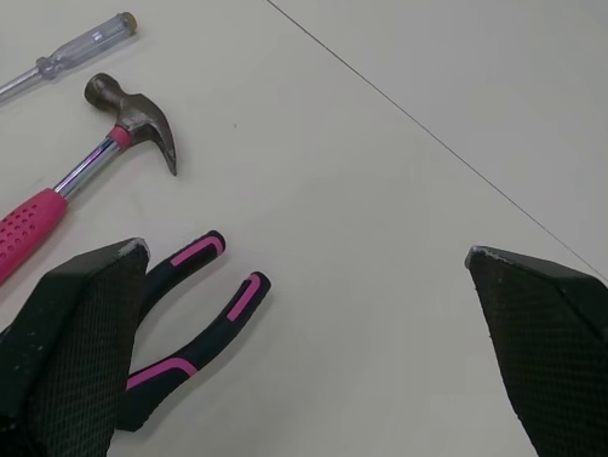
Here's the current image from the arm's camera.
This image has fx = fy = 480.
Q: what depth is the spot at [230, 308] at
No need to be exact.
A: Maybe 23 centimeters.
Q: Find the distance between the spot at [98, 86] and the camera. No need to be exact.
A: 27 centimeters or so.
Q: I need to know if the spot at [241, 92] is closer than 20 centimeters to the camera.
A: no
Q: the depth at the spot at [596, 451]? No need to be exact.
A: Around 7 centimeters.
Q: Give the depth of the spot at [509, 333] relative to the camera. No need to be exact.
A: It's about 9 centimeters away.
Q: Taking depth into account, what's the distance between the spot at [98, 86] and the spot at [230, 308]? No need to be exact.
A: Best guess: 15 centimeters.
